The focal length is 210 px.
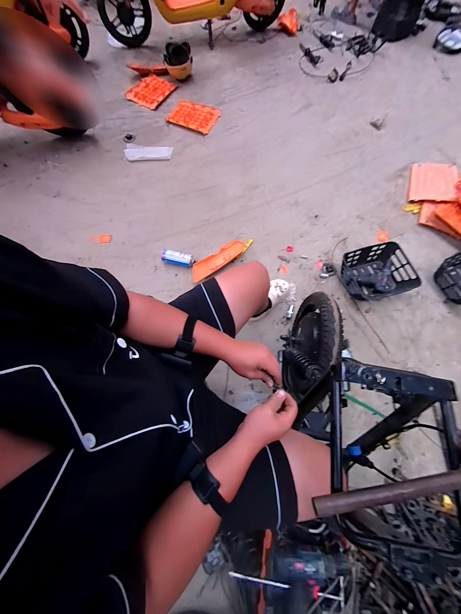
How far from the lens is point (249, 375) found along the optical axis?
439mm

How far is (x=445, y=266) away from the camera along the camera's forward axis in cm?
120.6

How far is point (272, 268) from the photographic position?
122.9 cm

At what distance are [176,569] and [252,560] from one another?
2.037 ft

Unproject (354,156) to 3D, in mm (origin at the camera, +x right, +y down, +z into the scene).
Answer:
(928, -1132, 1604)

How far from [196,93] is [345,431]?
2501 millimetres

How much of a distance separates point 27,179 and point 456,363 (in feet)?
8.76

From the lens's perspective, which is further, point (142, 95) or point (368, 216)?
point (142, 95)

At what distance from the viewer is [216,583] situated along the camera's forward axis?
835mm

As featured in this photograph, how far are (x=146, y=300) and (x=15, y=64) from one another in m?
1.58

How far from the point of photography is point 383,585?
2.613 ft

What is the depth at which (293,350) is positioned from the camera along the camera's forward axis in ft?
2.35

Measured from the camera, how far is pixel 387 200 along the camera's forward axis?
145.7 centimetres

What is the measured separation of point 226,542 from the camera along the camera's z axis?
821 millimetres

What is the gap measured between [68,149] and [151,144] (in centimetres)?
55.9

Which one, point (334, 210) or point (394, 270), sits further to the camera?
point (334, 210)

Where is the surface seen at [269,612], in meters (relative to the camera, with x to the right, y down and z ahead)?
(0.097, 0.764, 0.535)

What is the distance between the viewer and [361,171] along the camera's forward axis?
1.55 metres

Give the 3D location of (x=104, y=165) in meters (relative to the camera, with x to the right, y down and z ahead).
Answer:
(-0.846, -0.953, 1.436)

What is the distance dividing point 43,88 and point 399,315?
2.28 meters

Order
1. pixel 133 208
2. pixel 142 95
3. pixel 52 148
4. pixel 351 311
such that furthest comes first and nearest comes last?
pixel 142 95, pixel 52 148, pixel 133 208, pixel 351 311

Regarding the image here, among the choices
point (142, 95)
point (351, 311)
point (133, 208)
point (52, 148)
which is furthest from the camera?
point (142, 95)

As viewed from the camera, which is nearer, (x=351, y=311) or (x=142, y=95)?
(x=351, y=311)
